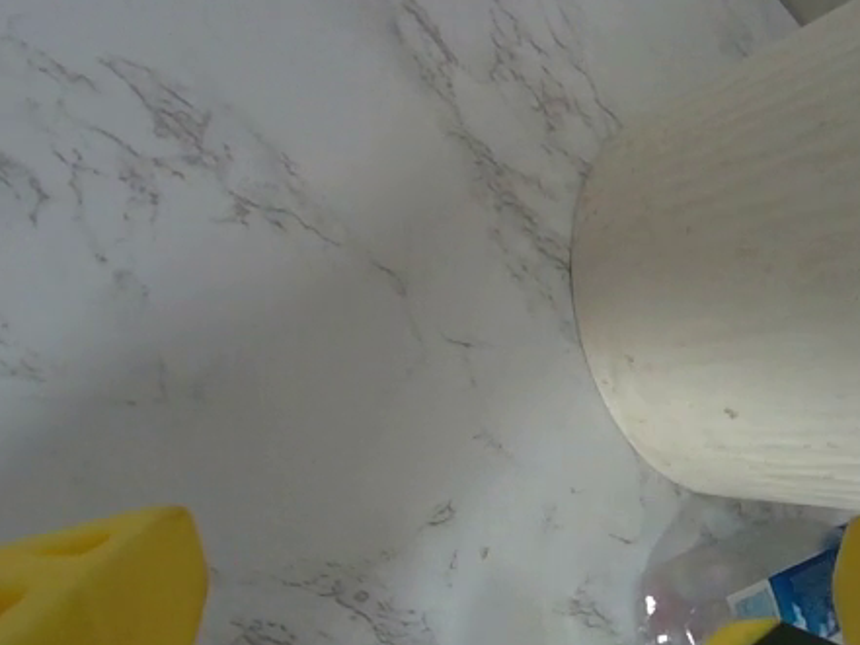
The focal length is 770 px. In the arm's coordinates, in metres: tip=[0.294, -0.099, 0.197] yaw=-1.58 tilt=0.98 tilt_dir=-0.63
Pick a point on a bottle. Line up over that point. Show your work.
Bottle: pixel (720, 599)
Spot straight below the gripper: (122, 505)
Gap right in the picture ≈ 0.239 m
Gap up in the picture ≈ -0.041 m
Picture right, in the arm's axes = (cos(yaw), sin(yaw)) = (cos(-1.58), sin(-1.58)) = (-0.009, -1.000)
Picture up, in the arm's axes = (-sin(yaw), cos(yaw)) = (1.000, -0.009)
Move = gap right × picture right + gap up × picture up = 0.239 × (-0.009, -1.000) + (-0.041) × (1.000, -0.009) = (-0.043, -0.239) m
Target = tip + move = (0.294, -0.099) + (-0.043, -0.239) = (0.251, -0.338) m
Length of the move = √((-0.043)² + (-0.239)²) = 0.243 m
Lined up before the move (within 0.02 m)? 0.243 ≥ 0.02, so no
